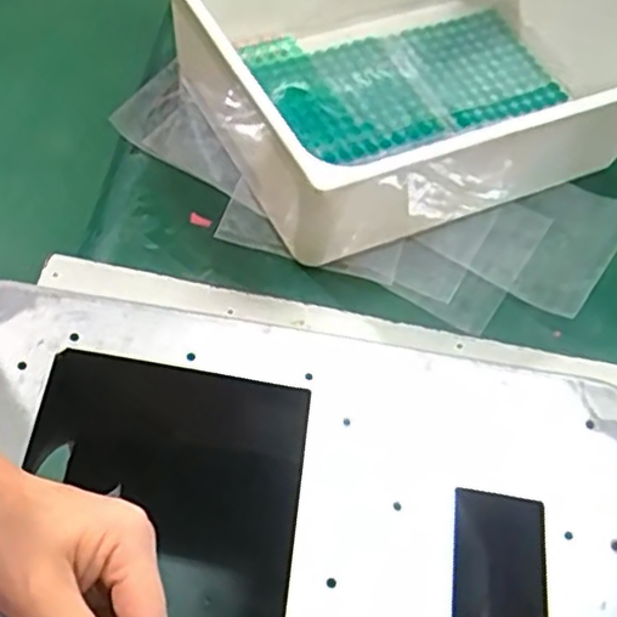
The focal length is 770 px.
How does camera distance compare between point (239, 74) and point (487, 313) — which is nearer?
point (239, 74)

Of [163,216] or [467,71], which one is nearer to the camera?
[163,216]

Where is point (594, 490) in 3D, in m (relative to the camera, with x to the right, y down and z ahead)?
(0.135, 0.087, 0.374)

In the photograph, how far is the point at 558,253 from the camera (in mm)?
633

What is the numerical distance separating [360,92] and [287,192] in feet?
0.596

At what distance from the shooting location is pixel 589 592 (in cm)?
34.7

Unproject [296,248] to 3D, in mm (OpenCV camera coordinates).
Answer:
(-10, -44, 585)

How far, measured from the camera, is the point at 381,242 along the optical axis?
24.25 inches

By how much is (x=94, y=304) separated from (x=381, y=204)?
0.292 m

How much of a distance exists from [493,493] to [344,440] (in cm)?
7.5

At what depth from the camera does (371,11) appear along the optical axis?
2.474 feet

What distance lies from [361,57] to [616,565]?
1.647 feet

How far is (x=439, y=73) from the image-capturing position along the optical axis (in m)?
0.718

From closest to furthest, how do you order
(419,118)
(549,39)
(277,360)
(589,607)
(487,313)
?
(589,607) < (277,360) < (487,313) < (419,118) < (549,39)

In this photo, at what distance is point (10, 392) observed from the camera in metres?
0.354

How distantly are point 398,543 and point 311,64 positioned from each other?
0.470m

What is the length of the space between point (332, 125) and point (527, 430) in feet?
1.174

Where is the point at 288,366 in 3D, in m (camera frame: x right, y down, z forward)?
(-0.011, 0.030, 0.391)

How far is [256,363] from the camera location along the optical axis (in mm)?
387

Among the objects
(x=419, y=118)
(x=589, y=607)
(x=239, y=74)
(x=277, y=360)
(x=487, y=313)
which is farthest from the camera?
(x=419, y=118)

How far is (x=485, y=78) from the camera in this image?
28.32 inches

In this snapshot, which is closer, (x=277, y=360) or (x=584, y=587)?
(x=584, y=587)

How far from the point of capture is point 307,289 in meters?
0.587
